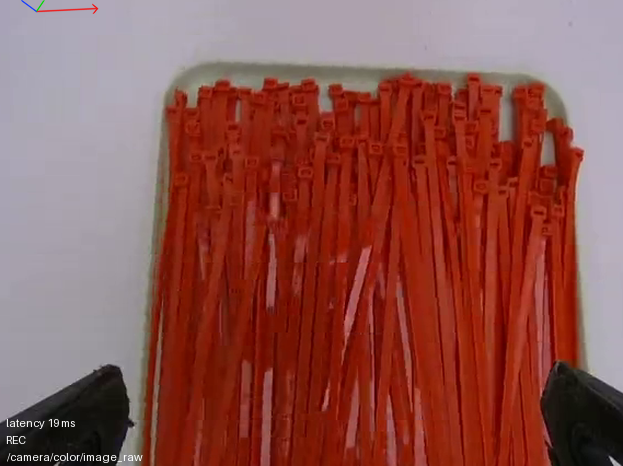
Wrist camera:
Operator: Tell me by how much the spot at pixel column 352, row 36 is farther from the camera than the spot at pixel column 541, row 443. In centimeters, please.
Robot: About 5.0 cm.
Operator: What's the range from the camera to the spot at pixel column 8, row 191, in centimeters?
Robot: About 27.6 cm.
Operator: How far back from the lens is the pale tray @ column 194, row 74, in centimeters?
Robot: About 28.2 cm.
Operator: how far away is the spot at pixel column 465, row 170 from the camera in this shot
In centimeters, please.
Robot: About 25.6 cm.
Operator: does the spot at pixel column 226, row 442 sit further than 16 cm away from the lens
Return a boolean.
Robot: True
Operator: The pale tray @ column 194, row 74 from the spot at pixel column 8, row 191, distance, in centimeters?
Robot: About 13.8 cm.
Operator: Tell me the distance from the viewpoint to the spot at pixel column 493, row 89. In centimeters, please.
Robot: About 27.1 cm.
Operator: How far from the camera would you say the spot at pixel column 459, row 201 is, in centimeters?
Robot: About 25.6 cm.
